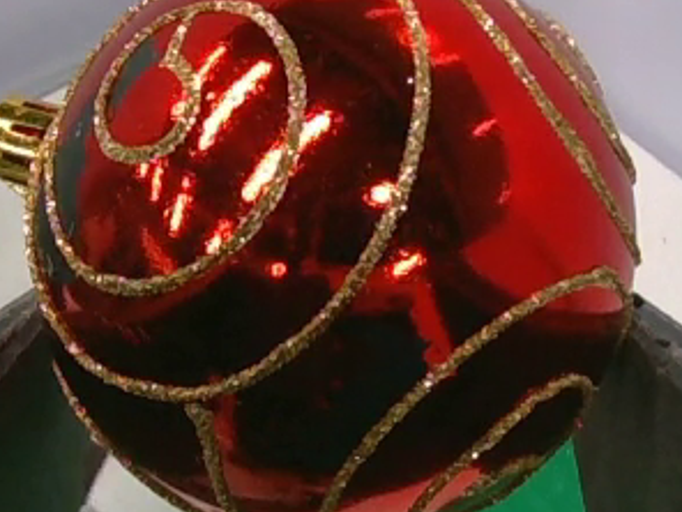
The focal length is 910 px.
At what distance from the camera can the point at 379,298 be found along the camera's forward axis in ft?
0.284

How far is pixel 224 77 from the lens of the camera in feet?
0.294

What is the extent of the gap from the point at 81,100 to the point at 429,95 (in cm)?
4.0

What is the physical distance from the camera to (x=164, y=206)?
8.9cm

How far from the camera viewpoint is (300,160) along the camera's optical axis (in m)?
0.086

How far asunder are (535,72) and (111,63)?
4.6 cm

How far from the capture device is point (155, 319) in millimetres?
90

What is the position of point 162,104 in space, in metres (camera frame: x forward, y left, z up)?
(0.091, 0.018, 0.015)

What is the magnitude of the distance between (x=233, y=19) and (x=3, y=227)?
667 mm

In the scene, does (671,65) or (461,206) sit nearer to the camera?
(461,206)

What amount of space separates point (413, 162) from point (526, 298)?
0.018 m

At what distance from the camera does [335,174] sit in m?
0.086

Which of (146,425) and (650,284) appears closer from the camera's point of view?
(146,425)

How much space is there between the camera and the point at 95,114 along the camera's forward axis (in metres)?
0.096

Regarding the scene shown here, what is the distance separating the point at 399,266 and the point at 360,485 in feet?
0.079

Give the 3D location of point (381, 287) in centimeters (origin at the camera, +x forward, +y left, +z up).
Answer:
(8.7, -0.4, -0.3)

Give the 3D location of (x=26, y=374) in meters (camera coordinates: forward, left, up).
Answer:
(0.108, 0.037, -0.014)

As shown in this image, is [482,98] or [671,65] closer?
[482,98]

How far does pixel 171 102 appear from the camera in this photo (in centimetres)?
9.1

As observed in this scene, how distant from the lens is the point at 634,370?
112 mm
